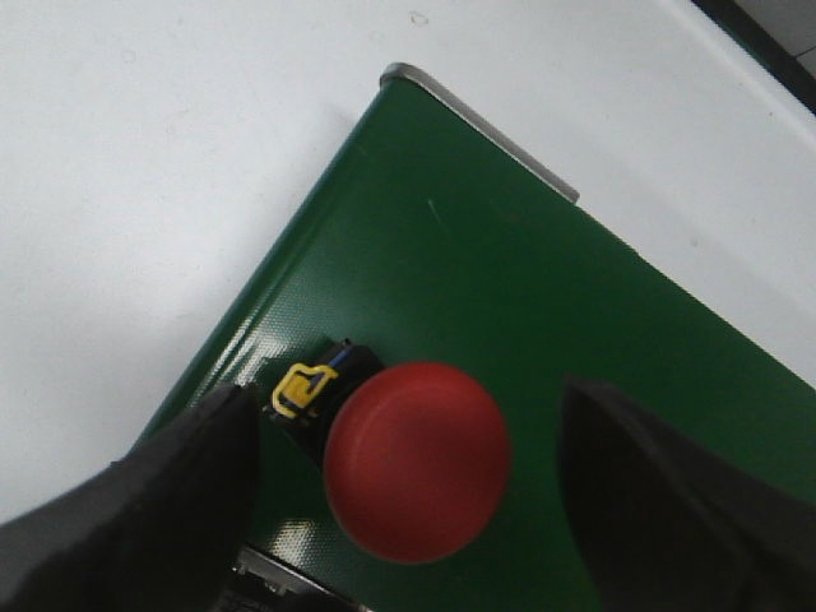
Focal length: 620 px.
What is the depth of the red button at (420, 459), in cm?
12.7
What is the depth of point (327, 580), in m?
0.186
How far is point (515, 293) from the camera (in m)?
0.216
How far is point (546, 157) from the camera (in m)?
0.308
